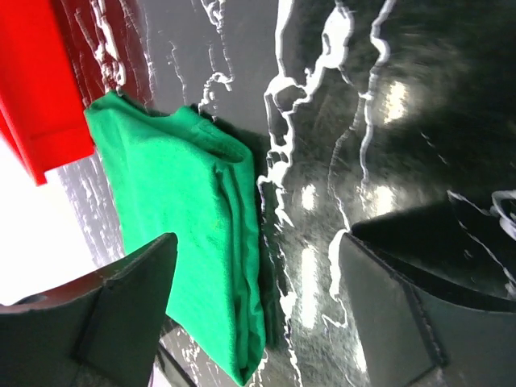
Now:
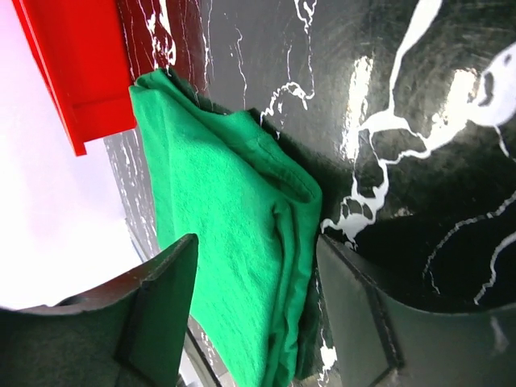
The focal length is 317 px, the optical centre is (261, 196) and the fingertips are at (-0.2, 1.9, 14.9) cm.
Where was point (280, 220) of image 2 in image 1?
[221, 178]
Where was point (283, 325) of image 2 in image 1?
[245, 286]
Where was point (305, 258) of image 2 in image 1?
[250, 213]
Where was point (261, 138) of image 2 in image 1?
[200, 123]
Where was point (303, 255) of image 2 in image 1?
[247, 210]
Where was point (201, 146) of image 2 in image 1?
[153, 141]
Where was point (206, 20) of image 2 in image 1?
[145, 40]
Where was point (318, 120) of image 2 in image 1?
[239, 97]
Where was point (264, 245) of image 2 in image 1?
[213, 205]
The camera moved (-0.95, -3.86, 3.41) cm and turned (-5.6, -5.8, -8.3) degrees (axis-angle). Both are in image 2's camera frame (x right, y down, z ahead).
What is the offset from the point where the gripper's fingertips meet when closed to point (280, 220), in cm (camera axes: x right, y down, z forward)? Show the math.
Match in image 1: (221, 178)
Lens distortion: small
With the camera's turn undone = (221, 178) rotated by (5.6, 5.8, 8.3) degrees = (258, 144)
Disparity in y = 144 - 220 = -76 px
Pixels from centre = 144 - 196 = -52 px
Depth = (focal length * move down - pixels from centre * move ahead) / disparity = (317 * (-3.86) - (-52) * 3.41) / (-76) = (-1223.62 - (-177.32)) / (-76) = -1046.3 / (-76) = 13.8 cm
Right of the camera = (x - centre x) * depth / focal length = (280 - 261) * 13.8 / 317 = 0.8 cm
Down from the camera = (y - centre y) * depth / focal length = (220 - 196) * 13.8 / 317 = 1.0 cm
Offset = (right, down, depth) - fingertips = (0.8, 1.0, 13.8) - (-0.2, 1.9, 14.9) = (1.0, -0.9, -1.1) cm
Between the fingers? maybe
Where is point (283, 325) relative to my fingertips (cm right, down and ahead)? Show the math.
Match in image 1: (245, 286)
Lens distortion: small
With the camera's turn undone = (245, 286) rotated by (5.6, 5.8, 8.3) degrees = (267, 252)
Disparity in y = 252 - 325 = -73 px
Pixels from centre = 252 - 196 = 56 px
Depth = (focal length * move down - pixels from centre * move ahead) / disparity = (317 * (-3.86) - 56 * 3.41) / (-73) = (-1223.62 - 190.96) / (-73) = -1414.58 / (-73) = 19.4 cm
Right of the camera = (x - centre x) * depth / focal length = (283 - 261) * 19.4 / 317 = 1.3 cm
Down from the camera = (y - centre y) * depth / focal length = (325 - 196) * 19.4 / 317 = 7.9 cm
Offset = (right, down, depth) - fingertips = (1.3, 7.9, 19.4) - (-0.2, 1.9, 14.9) = (1.5, 6.0, 4.5) cm
Between the fingers? no
